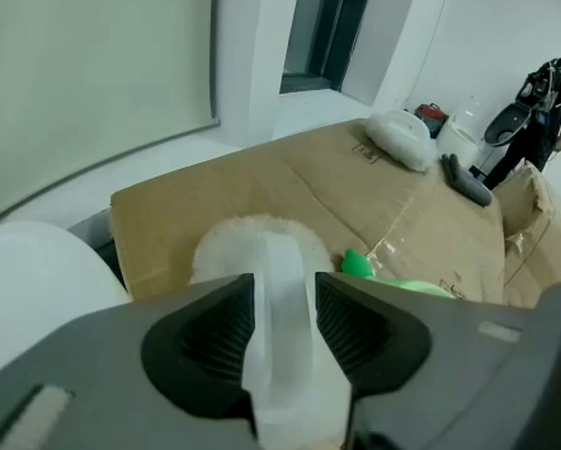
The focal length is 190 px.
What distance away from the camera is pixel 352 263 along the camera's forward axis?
7.77 inches

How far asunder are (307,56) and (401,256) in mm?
1289

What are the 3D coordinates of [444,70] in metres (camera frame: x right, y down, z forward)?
(1.684, -1.473, 1.151)

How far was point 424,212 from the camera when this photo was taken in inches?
11.05

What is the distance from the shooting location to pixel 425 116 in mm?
1475

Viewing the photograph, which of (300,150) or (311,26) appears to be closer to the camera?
(300,150)

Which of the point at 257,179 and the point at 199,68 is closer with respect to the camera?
the point at 257,179

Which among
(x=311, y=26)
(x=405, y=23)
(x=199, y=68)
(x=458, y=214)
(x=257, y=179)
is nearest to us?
(x=257, y=179)

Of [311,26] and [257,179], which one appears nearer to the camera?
[257,179]

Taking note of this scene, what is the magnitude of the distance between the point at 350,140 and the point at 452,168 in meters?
0.269

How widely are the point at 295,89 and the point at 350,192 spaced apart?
2.567 feet

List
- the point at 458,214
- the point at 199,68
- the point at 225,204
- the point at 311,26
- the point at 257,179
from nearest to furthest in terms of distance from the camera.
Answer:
the point at 225,204 → the point at 257,179 → the point at 458,214 → the point at 199,68 → the point at 311,26

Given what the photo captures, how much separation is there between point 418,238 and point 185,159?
0.494m

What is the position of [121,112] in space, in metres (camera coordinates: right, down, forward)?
(-0.361, -0.230, 0.309)

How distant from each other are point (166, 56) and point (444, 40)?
2419 mm

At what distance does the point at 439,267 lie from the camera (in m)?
0.230

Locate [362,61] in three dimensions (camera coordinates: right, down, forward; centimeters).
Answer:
(44.7, -86.5, 74.8)

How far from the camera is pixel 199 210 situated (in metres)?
0.217

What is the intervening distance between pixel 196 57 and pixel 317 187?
425mm

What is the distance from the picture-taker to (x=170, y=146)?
428 mm

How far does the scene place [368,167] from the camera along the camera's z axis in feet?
1.052

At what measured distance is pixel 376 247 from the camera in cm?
23.2

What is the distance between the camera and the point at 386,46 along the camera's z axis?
0.620m
